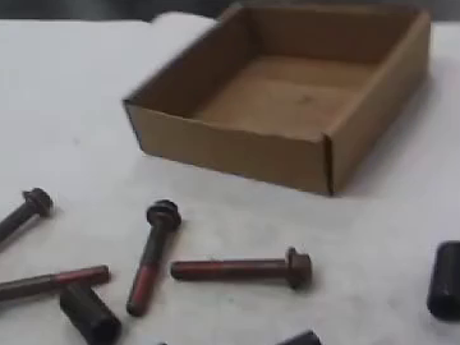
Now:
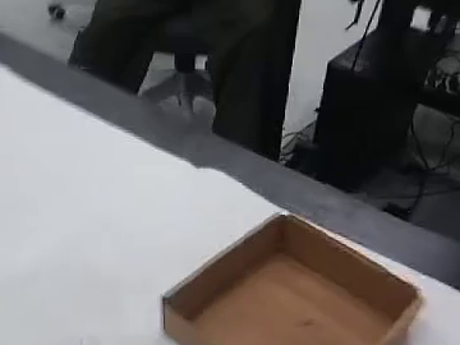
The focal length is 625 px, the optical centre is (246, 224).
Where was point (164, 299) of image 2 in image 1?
[125, 102]
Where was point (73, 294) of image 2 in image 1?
[35, 151]
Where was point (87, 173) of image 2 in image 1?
[33, 61]
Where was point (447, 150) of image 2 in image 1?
hidden
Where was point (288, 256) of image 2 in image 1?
[268, 55]
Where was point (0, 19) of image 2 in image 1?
out of view
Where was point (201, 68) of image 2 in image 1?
hidden
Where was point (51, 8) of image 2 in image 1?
hidden
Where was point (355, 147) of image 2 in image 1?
hidden
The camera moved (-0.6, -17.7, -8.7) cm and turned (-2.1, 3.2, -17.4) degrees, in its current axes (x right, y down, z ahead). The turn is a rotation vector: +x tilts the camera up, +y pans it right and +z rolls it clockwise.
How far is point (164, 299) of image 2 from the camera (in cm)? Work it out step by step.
Match in image 1: (125, 102)
Lens distortion: small
With the camera's turn undone = (125, 102) rotated by (2.1, -3.2, 17.4) degrees = (134, 40)
Shift in y = 40 - 299 = -259 px
Pixels from centre = 40 - 224 = -184 px
Depth = (focal length · move down - pixels from centre · move ahead) / shift = (625 · (-17.7) - (-184) · (-8.7)) / (-259) = (-11062.5 - 1600.8) / (-259) = -12663.3 / (-259) = 48.9 cm
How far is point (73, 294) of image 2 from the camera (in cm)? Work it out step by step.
Match in image 1: (35, 151)
Lens distortion: small
With the camera's turn undone = (35, 151) rotated by (2.1, -3.2, 17.4) degrees = (30, 59)
Shift in y = 59 - 294 = -235 px
Pixels from centre = 59 - 224 = -165 px
Depth = (focal length · move down - pixels from centre · move ahead) / shift = (625 · (-17.7) - (-165) · (-8.7)) / (-235) = (-11062.5 - 1435.5) / (-235) = -12498 / (-235) = 53.2 cm
